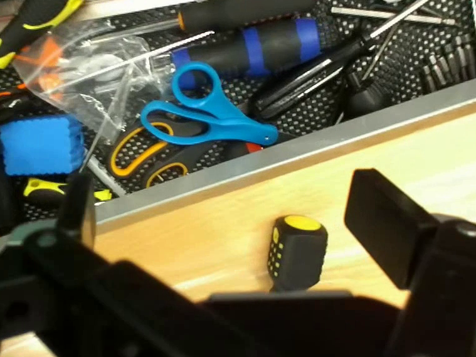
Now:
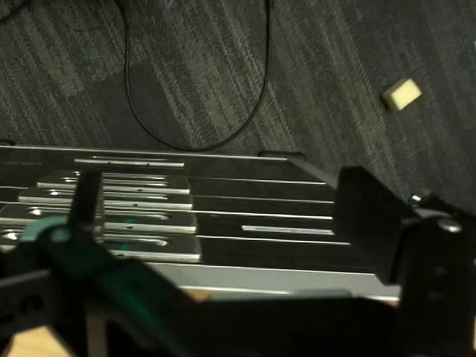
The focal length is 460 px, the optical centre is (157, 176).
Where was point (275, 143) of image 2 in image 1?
hidden
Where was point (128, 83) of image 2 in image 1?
hidden
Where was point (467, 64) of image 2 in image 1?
out of view
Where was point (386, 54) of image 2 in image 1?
out of view
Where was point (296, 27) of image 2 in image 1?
out of view
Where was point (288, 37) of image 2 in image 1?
out of view
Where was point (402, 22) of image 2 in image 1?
out of view
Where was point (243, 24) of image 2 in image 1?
out of view
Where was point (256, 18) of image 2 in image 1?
out of view
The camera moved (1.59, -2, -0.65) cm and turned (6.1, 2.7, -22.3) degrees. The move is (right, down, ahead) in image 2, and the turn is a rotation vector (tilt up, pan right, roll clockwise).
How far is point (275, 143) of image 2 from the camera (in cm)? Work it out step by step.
Match in image 1: hidden, so can't triangulate
Depth by eye: about 121.7 cm
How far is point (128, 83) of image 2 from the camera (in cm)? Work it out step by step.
Match in image 1: hidden, so can't triangulate
Depth by eye: about 120.6 cm
